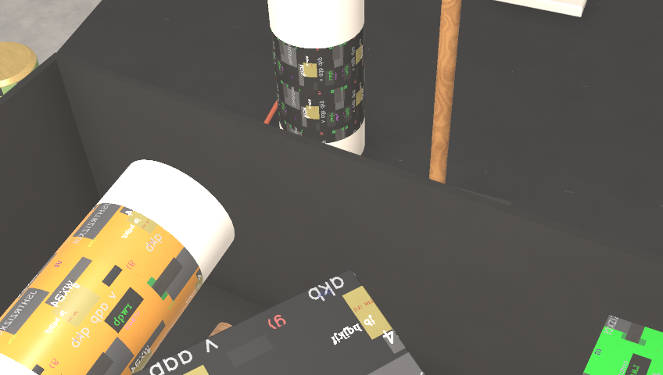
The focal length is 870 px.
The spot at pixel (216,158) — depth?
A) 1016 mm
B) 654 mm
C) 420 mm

B)

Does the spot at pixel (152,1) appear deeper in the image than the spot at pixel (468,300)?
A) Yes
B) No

A)

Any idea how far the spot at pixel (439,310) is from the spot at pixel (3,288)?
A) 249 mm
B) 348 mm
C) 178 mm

B)

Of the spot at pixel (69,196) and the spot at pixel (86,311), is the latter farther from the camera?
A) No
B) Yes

A)

